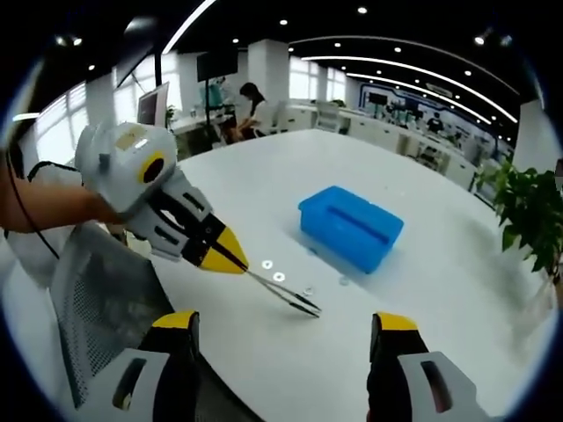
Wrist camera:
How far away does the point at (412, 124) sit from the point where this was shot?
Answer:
366.1 cm
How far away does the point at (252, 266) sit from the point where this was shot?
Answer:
27.7 cm
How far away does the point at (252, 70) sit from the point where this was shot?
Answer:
323.0 cm
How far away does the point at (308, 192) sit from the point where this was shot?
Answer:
45.5 cm
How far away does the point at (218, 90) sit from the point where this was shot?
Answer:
139.4 cm
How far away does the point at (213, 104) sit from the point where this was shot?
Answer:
148.0 cm
